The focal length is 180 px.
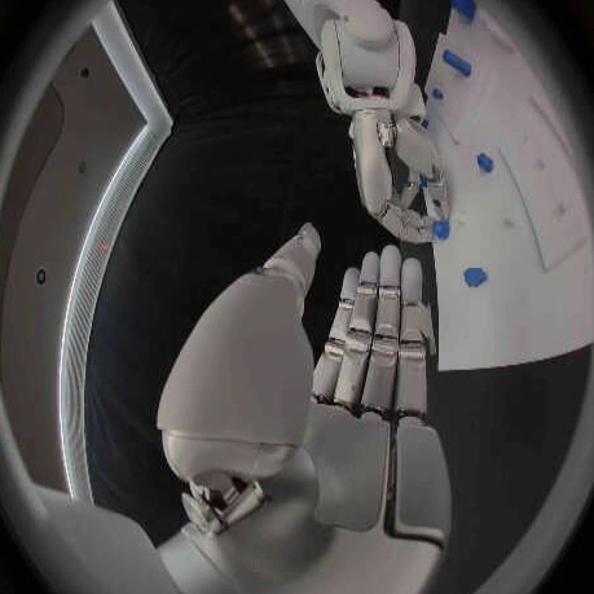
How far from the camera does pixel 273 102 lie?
1018mm

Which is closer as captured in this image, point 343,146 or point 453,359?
point 453,359

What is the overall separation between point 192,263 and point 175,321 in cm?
23.1

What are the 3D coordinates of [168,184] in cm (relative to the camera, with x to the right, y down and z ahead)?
(-89.7, -63.8, 95.7)

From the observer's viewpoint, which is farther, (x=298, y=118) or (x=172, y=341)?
(x=298, y=118)

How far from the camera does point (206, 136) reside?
102.6cm

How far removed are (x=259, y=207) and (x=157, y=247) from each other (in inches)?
24.87

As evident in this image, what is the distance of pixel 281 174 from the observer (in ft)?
2.690

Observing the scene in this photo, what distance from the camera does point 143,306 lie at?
723mm

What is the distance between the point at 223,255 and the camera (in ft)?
2.425

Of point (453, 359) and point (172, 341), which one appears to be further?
point (172, 341)

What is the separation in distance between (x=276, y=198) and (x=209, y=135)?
859 mm

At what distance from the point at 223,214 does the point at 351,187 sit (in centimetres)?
63.0

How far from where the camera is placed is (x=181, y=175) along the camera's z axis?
95.1 cm

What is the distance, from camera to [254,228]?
756mm

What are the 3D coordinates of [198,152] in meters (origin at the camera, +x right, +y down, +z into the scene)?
(-0.697, -0.828, 0.987)

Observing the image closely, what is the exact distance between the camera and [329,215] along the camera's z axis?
2.413 ft
